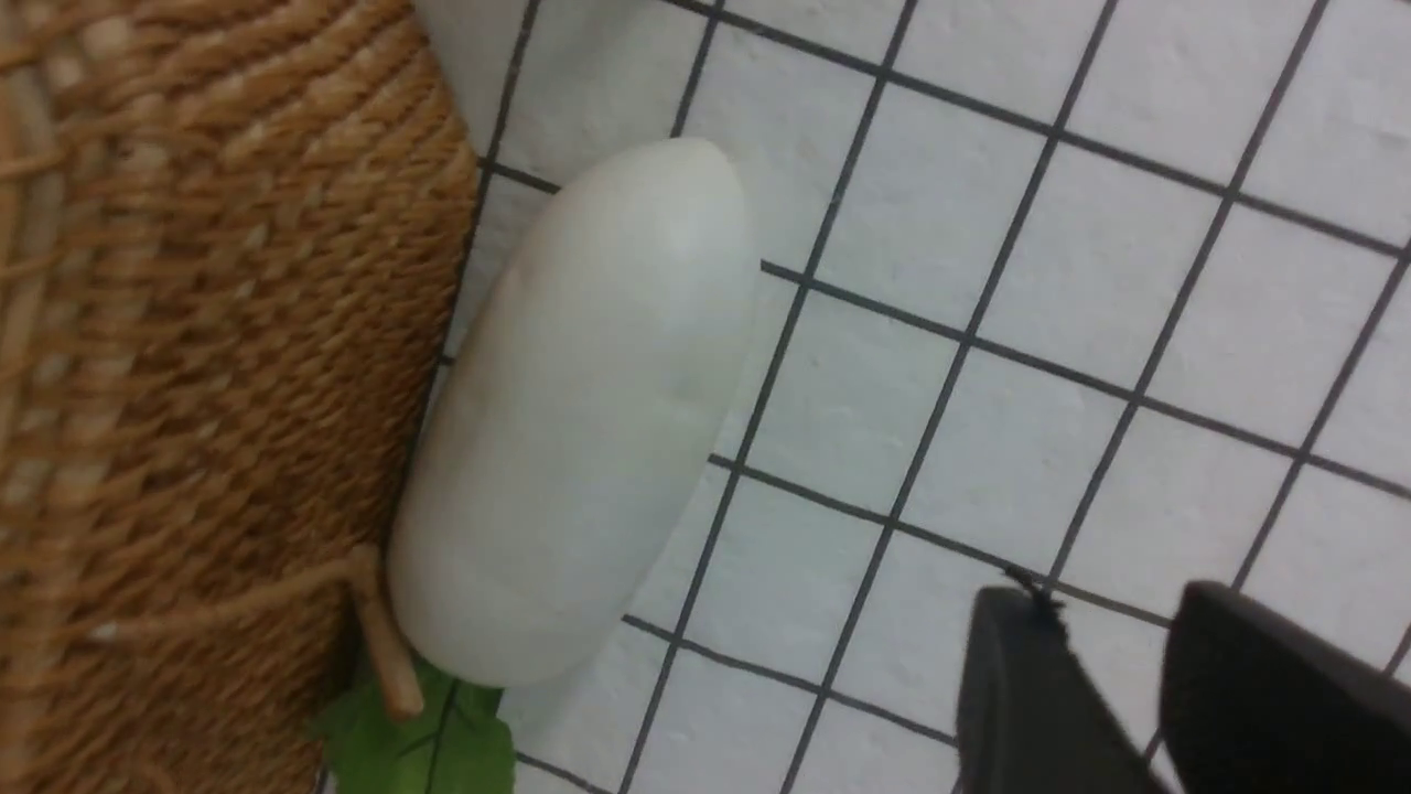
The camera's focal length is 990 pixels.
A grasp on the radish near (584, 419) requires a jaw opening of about 5.7 cm.
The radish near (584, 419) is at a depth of 19.4 cm.
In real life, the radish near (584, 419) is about 12.7 cm long.
